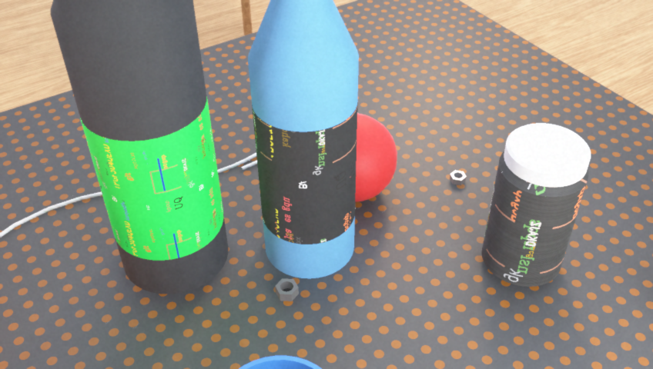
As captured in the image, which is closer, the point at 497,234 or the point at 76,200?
the point at 497,234

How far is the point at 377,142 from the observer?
2.013 feet

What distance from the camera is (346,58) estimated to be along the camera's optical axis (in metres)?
0.474

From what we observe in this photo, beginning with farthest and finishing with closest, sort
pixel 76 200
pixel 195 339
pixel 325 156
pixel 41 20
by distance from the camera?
pixel 41 20 → pixel 76 200 → pixel 195 339 → pixel 325 156

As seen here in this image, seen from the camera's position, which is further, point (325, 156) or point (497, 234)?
point (497, 234)

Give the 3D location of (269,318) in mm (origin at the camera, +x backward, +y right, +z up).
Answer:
(-558, -44, -104)

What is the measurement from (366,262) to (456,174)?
0.456 ft

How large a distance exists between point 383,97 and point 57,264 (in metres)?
0.375

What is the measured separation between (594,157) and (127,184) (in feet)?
1.468

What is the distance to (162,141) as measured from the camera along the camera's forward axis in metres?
0.480

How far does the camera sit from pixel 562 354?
1.739 feet

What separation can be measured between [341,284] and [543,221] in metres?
0.166

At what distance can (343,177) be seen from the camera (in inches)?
20.91

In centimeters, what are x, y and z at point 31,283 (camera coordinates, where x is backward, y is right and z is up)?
(-58.7, -24.0, -8.1)

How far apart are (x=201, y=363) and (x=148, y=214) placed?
0.381 ft

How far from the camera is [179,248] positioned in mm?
546

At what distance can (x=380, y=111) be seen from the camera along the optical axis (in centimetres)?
76.3

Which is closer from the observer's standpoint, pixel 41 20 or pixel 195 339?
pixel 195 339

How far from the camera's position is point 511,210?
1.742 feet

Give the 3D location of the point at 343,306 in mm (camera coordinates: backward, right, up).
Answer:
(-566, 13, -96)

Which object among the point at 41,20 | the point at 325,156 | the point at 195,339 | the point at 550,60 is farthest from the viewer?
the point at 41,20

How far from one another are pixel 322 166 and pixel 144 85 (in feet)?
0.446

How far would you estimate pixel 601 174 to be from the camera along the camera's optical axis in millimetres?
683
